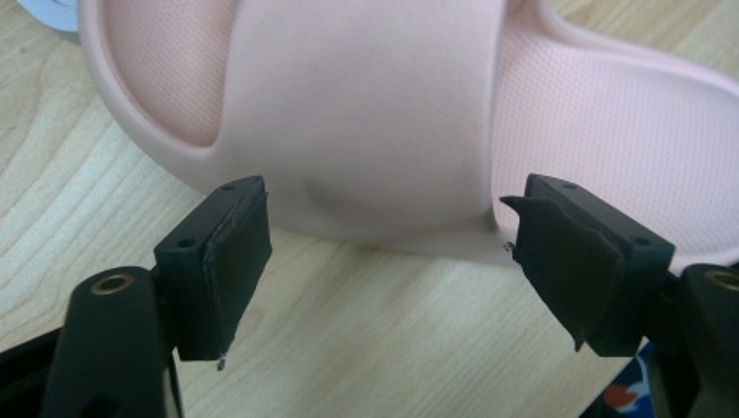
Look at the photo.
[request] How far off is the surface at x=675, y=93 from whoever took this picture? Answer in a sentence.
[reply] The depth of the surface at x=675, y=93 is 6.4 in.
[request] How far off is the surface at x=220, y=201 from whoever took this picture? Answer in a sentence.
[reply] The depth of the surface at x=220, y=201 is 3.5 in.
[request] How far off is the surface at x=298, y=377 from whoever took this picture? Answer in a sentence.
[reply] The depth of the surface at x=298, y=377 is 6.0 in.
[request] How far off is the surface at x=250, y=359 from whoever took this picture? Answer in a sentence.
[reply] The depth of the surface at x=250, y=359 is 6.0 in.
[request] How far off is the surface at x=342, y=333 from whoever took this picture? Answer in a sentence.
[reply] The depth of the surface at x=342, y=333 is 6.1 in.
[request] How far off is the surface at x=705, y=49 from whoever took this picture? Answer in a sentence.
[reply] The depth of the surface at x=705, y=49 is 6.7 in.
